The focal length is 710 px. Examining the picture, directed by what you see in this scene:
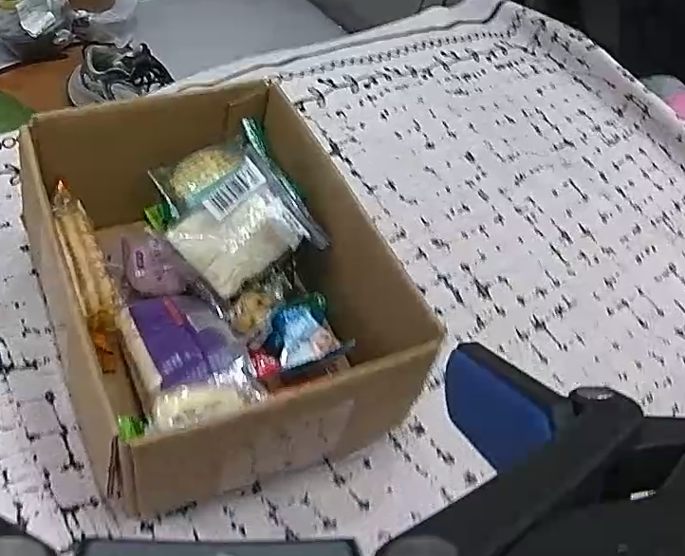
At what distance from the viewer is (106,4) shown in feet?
4.09

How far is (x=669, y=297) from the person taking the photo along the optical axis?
1.656 feet

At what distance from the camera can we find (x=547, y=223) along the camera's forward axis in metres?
0.53

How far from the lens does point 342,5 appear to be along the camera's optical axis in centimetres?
157.2

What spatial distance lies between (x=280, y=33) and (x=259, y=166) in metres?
1.23

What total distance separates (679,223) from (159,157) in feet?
1.43

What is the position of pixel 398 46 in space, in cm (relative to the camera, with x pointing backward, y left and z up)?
(-63.8, -5.7, 21.5)

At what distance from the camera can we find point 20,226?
418 mm

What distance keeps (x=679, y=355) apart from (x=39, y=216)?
1.411 feet

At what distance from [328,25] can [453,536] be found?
1624 mm

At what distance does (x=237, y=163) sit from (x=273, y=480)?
17.9cm

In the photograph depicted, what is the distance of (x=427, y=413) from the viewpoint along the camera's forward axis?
0.41 m

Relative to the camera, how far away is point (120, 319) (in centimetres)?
36.8

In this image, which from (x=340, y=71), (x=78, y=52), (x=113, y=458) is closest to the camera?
(x=113, y=458)

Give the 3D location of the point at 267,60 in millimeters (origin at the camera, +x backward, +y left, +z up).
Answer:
(-596, 64, 190)

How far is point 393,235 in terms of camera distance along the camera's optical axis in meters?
0.49

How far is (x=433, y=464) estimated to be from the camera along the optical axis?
0.38 m

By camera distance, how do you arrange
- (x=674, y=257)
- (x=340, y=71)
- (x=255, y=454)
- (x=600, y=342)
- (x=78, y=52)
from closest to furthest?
(x=255, y=454) → (x=600, y=342) → (x=674, y=257) → (x=340, y=71) → (x=78, y=52)

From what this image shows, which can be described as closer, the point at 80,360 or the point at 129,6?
the point at 80,360

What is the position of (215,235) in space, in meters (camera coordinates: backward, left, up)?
(-0.368, 0.067, 0.022)

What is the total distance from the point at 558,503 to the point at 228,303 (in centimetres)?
31.2

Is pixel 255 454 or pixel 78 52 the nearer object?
pixel 255 454
